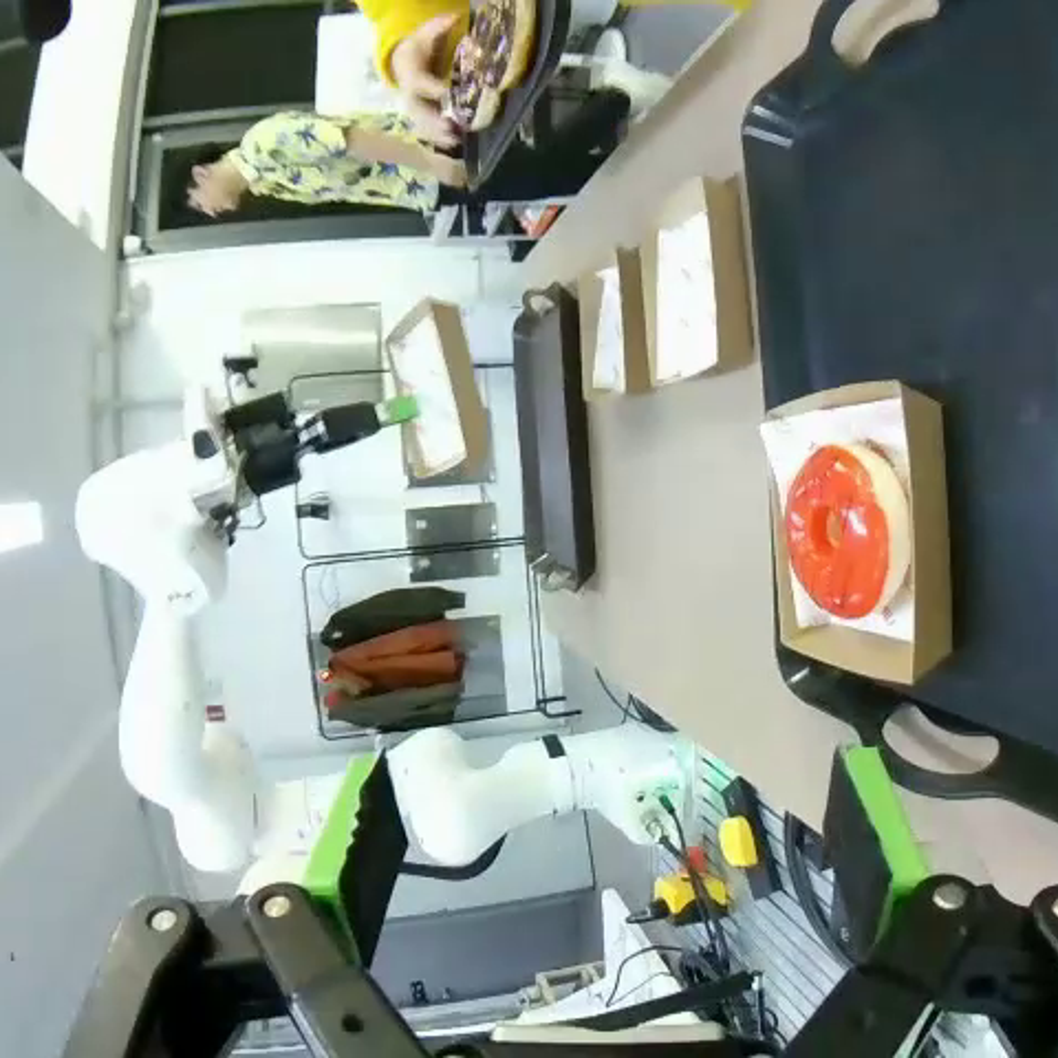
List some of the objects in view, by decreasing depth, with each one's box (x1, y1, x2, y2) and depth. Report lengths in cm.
- metal clothes rack: [289, 364, 580, 741], 444.2 cm
- hanging jacket: [331, 619, 456, 668], 431.2 cm
- hanging jacket: [331, 650, 463, 697], 426.8 cm
- hanging jacket: [320, 586, 465, 650], 425.9 cm
- hanging jacket: [326, 681, 463, 732], 424.9 cm
- black plastic tray: [514, 284, 595, 591], 100.7 cm
- yellow emergency stop button: [719, 816, 758, 868], 90.4 cm
- red frosted donut: [785, 445, 910, 619], 39.9 cm

